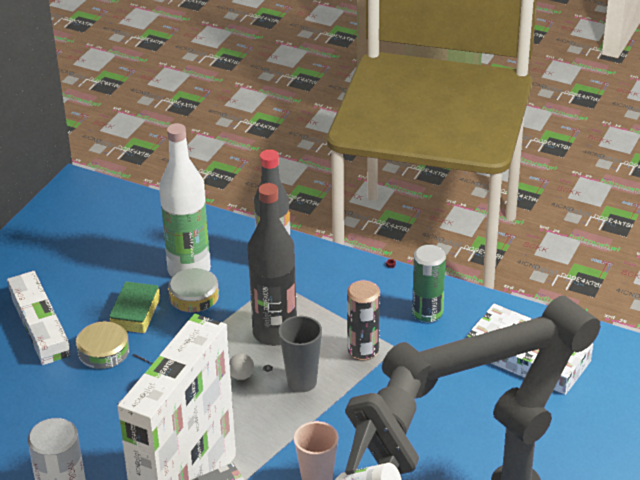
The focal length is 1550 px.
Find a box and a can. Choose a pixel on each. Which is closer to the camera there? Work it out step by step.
Box: pixel (38, 318), depth ≈ 259.9 cm
Can: pixel (55, 451), depth ≈ 227.0 cm
Compare the depths: 227.0 < 259.9
Closer: can
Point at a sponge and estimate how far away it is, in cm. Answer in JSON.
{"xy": [135, 306], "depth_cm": 263.2}
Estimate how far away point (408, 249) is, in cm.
405.9
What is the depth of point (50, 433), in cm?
229.6
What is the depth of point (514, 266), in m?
4.00
